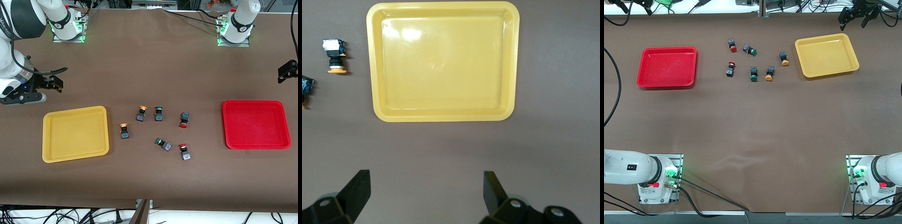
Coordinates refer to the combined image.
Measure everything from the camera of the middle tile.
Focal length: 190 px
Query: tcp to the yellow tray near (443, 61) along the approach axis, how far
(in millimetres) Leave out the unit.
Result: 316
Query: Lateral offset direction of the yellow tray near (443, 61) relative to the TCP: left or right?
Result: right
